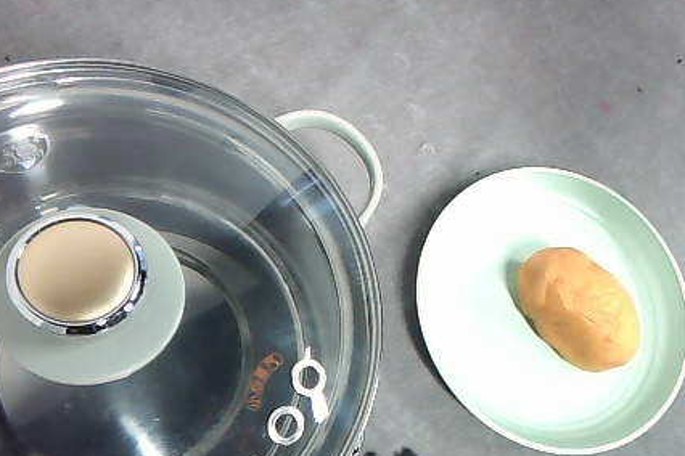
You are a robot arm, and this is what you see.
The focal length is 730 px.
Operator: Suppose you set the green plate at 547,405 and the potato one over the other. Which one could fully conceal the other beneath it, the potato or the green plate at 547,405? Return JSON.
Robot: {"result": "the green plate"}
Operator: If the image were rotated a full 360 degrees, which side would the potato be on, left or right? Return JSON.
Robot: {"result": "right"}
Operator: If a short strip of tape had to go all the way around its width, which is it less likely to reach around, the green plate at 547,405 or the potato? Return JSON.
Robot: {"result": "the green plate"}
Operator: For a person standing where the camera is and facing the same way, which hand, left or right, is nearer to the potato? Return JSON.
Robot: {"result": "right"}
